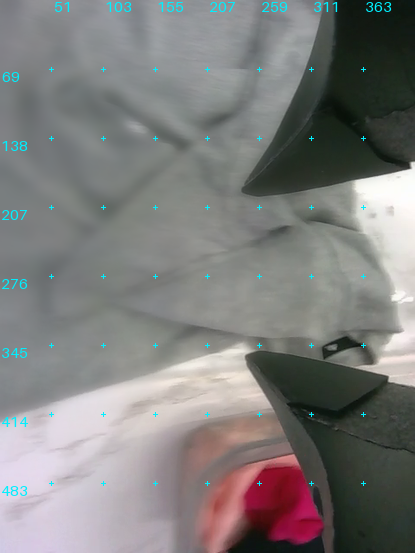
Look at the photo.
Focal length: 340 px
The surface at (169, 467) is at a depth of 26.4 centimetres.
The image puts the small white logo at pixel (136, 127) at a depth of 23.6 centimetres.
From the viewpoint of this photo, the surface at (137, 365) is 24.8 centimetres away.
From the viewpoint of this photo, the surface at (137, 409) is 25.0 centimetres away.
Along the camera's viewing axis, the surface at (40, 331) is 22.1 centimetres out.
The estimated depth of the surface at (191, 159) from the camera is 25.4 centimetres.
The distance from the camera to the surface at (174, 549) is 27.0 centimetres.
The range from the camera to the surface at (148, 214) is 24.4 centimetres.
